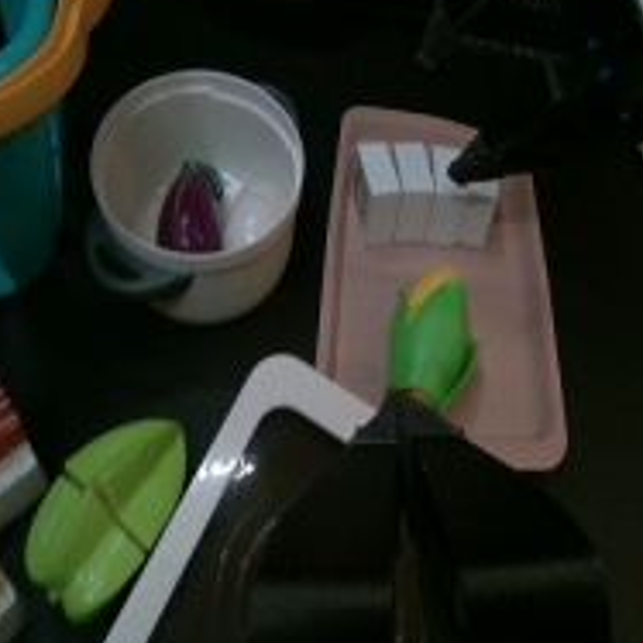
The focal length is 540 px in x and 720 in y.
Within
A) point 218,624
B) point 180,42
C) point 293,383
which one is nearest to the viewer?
point 218,624

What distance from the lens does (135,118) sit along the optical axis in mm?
337

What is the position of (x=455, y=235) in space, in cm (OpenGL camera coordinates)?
(9.6, 4.6, -38.0)

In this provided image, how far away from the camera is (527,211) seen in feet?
1.345

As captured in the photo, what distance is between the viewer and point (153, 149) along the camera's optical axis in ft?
1.152

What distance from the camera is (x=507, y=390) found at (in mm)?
338

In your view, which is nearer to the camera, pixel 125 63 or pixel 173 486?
pixel 173 486

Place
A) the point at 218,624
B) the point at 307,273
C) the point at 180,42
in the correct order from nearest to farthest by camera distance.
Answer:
the point at 218,624 < the point at 307,273 < the point at 180,42

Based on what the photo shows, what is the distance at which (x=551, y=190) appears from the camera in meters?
0.427

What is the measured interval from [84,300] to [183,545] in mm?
149

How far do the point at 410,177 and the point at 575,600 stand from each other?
308 mm

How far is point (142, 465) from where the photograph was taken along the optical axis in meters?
0.263

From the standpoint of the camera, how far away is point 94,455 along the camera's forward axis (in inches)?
10.31

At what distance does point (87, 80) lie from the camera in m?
0.421

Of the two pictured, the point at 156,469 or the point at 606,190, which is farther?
the point at 606,190

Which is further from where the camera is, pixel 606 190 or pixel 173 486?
pixel 606 190

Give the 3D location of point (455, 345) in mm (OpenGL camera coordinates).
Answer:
(78, -11, -309)

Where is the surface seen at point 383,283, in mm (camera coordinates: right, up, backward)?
(42, 19, -365)

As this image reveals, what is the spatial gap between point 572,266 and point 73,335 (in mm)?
342

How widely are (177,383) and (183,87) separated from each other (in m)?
0.142

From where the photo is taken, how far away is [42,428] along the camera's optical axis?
0.983 feet

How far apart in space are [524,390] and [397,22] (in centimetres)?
29.6

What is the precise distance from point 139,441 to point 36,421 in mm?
74
